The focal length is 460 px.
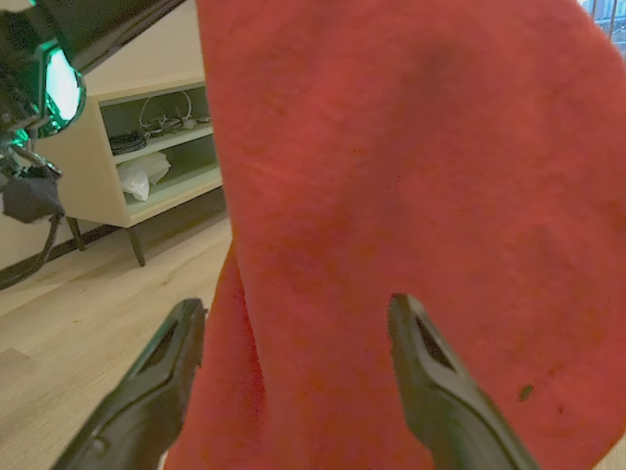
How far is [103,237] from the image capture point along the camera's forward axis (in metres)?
1.667

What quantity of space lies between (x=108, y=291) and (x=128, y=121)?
0.579m

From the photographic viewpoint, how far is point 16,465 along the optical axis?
0.746 metres

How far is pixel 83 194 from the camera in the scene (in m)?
1.379

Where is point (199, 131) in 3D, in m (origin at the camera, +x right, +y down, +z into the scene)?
(-0.373, -0.337, 1.503)

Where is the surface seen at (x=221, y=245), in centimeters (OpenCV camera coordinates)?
(-29.8, 3.7, 149.4)

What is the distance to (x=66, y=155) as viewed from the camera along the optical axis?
1347 millimetres

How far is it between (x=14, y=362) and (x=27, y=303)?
29.3 cm

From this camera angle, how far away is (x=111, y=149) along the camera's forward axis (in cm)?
134.2

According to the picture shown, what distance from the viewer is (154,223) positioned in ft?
5.695

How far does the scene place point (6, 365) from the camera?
1.010 m

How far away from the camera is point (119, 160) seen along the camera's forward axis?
1283 mm

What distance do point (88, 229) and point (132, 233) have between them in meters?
0.357

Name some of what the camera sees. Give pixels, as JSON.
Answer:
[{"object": "garment", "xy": [431, 154]}]

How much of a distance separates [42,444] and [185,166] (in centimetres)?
110.3
